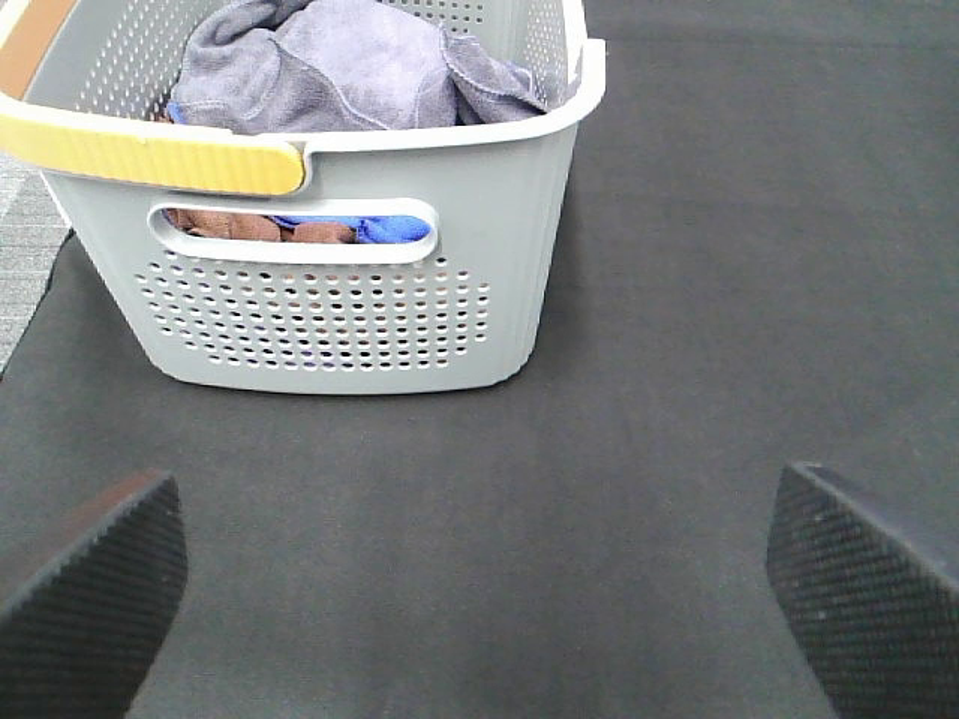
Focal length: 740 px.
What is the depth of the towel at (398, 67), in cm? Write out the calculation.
True size ≈ 23.5 cm
Opposite edges: (182, 67), (520, 67)
Size in the image = 520 - 182 = 338 px
Distance from the camera = focal length · true size / size in the image = 740 · 23.5 / 338 = 51.4 cm
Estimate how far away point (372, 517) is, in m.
0.39
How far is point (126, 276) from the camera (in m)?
0.35
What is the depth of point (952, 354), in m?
0.47
